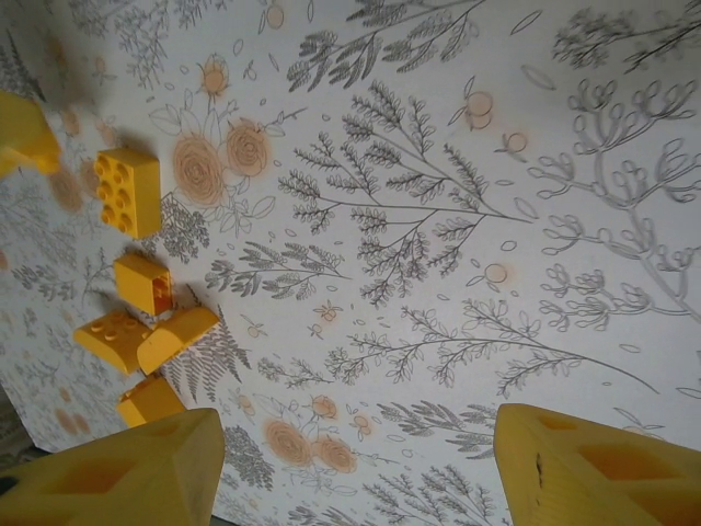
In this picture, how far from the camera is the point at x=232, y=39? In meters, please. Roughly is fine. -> Approximately 0.20 m.
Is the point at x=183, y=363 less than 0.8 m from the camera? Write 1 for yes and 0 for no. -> 1
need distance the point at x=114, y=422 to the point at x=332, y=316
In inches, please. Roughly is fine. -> Straight line: 13 in.
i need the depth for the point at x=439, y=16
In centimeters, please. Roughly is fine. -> Close to 16 cm.
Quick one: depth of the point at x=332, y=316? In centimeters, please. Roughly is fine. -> Its depth is about 24 cm.
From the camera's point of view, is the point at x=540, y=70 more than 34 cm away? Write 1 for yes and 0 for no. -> 0
